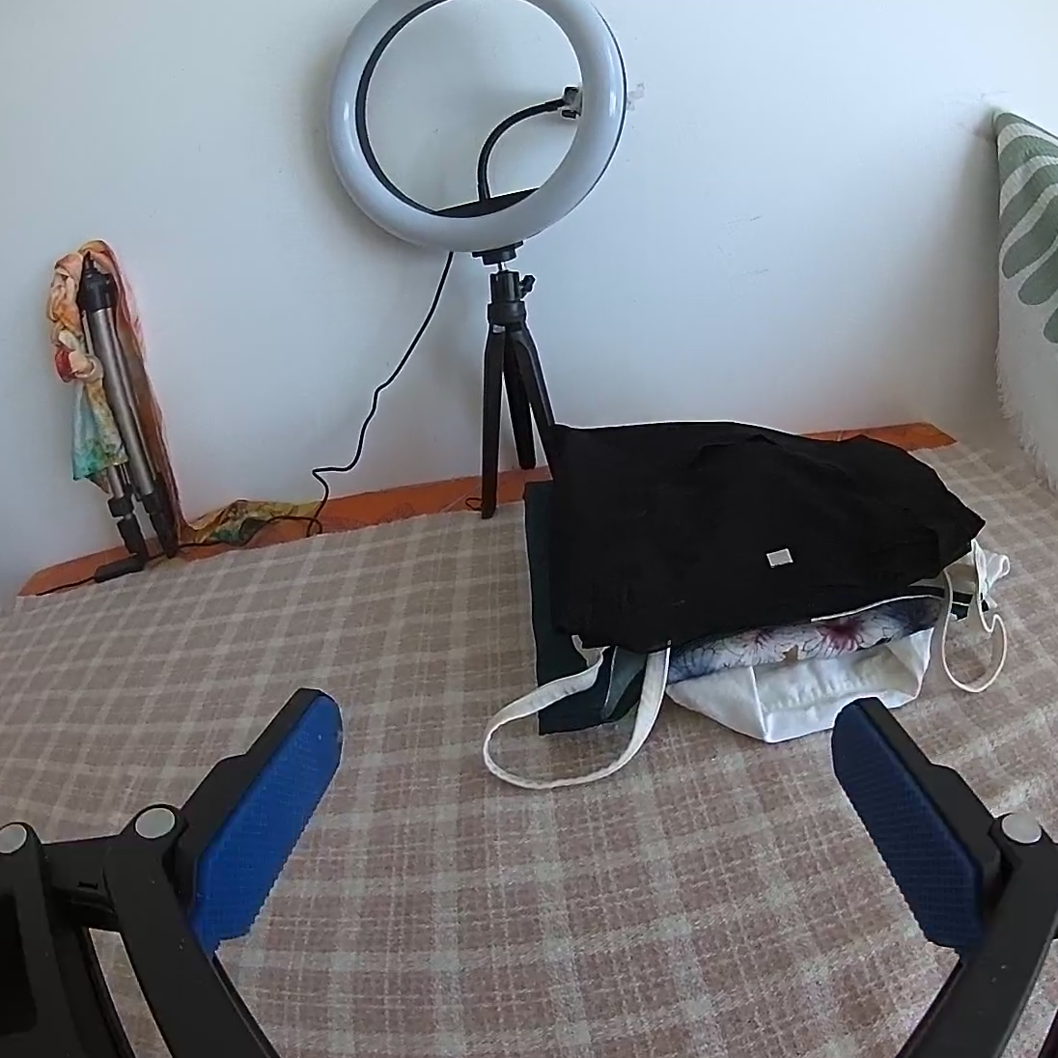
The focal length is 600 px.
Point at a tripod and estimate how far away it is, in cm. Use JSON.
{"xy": [512, 366], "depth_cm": 48.4}
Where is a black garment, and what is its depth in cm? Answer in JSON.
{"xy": [678, 518], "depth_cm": 33.1}
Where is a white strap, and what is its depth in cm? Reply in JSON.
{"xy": [656, 667], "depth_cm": 28.4}
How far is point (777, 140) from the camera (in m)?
0.458
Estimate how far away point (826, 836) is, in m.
0.227
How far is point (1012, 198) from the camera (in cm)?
44.2
